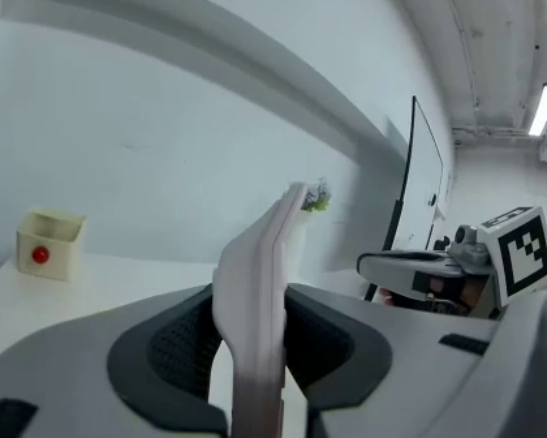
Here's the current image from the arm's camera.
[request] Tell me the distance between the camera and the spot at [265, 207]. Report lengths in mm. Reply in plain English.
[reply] By my estimate, the spot at [265, 207] is 788 mm from the camera.
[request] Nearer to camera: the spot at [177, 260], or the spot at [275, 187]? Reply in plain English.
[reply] Comparing the spot at [177, 260] with the spot at [275, 187], the nearer to the camera is the spot at [177, 260].
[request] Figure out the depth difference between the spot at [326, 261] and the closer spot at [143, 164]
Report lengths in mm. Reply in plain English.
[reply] Behind the spot at [143, 164], at a greater camera distance, sits the spot at [326, 261], by 686 mm.
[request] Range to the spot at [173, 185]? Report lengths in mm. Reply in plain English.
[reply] The z-distance from the camera to the spot at [173, 185] is 550 mm.
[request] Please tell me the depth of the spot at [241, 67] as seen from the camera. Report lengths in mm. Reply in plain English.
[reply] From the viewpoint of this photo, the spot at [241, 67] is 567 mm away.
